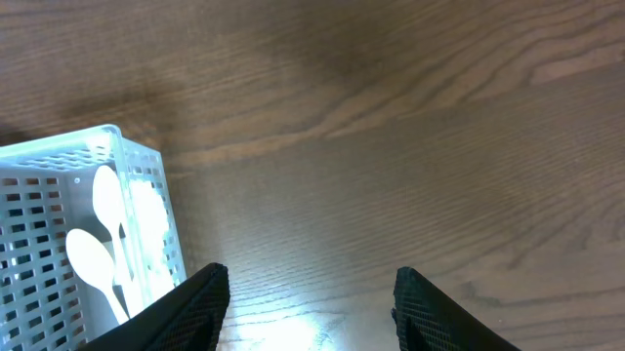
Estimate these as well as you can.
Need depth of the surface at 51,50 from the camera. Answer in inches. I'd say 13.0 in.
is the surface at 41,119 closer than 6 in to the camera No.
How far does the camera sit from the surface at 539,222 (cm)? Depth: 32.5 cm.
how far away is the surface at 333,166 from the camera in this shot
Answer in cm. It's 32.8 cm away.
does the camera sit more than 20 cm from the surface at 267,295 Yes.
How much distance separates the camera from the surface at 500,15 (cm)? The camera is 33.3 cm from the surface at 500,15.
